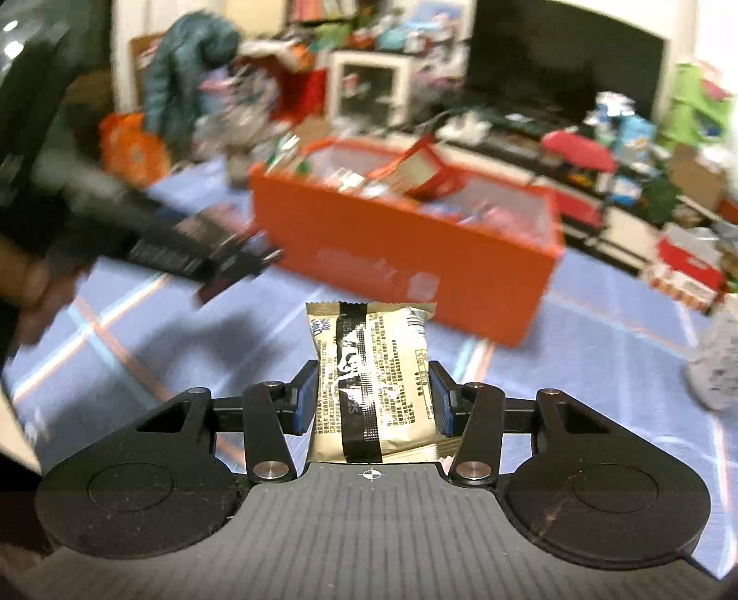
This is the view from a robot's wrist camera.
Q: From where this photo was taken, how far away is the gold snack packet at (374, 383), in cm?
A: 12.3 cm
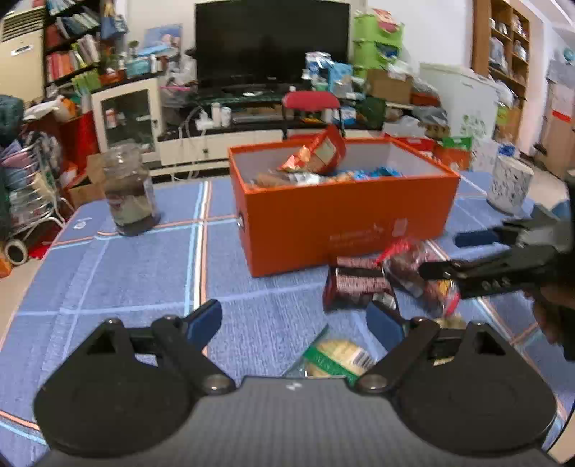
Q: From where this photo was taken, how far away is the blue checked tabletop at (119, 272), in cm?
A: 28.9 cm
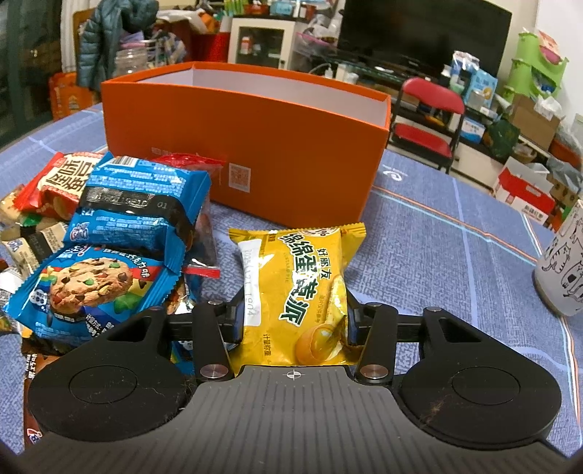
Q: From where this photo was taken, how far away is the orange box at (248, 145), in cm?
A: 19.1 cm
